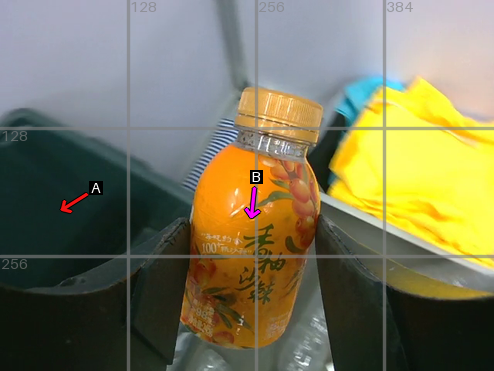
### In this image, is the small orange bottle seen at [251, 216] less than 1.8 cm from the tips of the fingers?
No.

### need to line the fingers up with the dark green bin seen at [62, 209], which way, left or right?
Left.

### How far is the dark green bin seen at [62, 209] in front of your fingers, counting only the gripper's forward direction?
About 16.4 cm.

